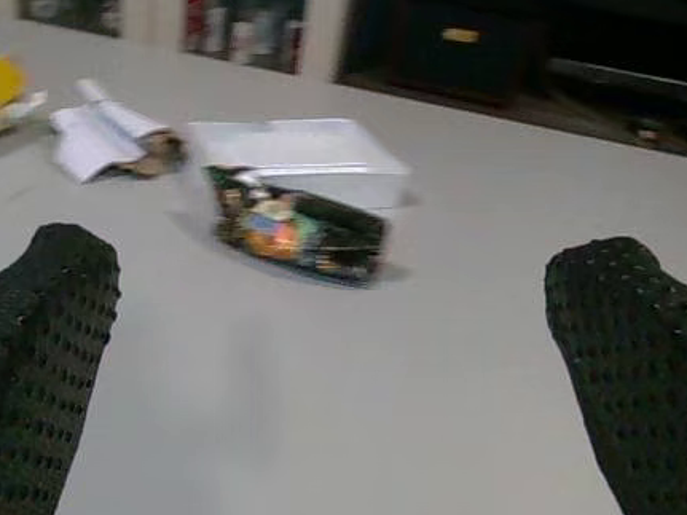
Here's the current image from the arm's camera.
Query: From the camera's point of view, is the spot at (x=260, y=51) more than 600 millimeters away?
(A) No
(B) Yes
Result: B
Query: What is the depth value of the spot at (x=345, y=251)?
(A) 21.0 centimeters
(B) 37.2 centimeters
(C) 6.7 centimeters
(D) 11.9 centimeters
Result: B
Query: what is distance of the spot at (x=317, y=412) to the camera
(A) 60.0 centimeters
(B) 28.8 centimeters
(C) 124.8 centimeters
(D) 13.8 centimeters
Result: B
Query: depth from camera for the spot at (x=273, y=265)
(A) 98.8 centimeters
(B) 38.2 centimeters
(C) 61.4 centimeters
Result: B
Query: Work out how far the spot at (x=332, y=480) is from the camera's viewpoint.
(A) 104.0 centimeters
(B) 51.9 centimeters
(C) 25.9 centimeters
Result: C
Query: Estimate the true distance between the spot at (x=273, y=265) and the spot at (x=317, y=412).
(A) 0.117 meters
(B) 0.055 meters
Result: A
